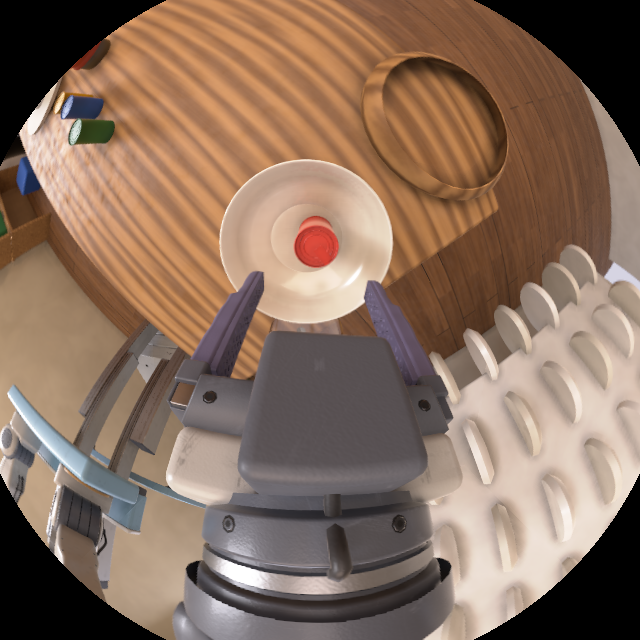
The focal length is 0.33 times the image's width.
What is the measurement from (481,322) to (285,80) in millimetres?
1969

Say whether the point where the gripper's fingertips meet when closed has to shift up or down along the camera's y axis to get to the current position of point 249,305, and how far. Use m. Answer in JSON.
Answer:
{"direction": "down", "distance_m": 0.019}

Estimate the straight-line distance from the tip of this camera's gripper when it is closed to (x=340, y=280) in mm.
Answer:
224

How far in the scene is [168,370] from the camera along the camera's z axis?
593mm

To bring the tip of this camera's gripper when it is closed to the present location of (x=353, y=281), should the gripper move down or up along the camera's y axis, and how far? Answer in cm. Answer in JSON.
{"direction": "up", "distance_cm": 4.0}

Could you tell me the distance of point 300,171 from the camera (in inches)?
9.88

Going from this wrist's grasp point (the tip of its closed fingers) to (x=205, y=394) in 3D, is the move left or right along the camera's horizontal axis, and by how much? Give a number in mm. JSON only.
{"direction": "left", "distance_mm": 31}

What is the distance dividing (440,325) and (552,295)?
0.895m

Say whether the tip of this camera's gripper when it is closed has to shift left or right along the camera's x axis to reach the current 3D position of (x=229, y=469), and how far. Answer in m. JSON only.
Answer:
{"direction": "left", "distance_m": 0.018}

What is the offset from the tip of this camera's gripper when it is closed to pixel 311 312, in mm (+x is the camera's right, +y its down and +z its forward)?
(-11, 15, 212)

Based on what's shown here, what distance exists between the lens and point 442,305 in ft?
4.474

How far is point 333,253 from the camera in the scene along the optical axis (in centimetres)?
27.1

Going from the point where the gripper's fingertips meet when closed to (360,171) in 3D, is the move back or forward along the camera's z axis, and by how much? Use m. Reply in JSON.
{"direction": "forward", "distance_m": 0.122}

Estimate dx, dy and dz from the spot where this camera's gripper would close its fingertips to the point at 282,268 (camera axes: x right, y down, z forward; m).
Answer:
(-0.065, -0.066, 0.211)

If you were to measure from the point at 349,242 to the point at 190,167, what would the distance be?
324 mm

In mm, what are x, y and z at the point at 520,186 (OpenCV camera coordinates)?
(1397, -930, 799)

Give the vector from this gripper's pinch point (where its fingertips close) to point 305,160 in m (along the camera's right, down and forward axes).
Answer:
(-0.015, -0.176, 0.054)

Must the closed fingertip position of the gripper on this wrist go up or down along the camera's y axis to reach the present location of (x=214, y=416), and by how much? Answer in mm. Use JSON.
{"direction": "down", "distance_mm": 55}

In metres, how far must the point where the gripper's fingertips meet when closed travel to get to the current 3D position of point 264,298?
0.219

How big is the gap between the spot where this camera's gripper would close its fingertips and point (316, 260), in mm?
121
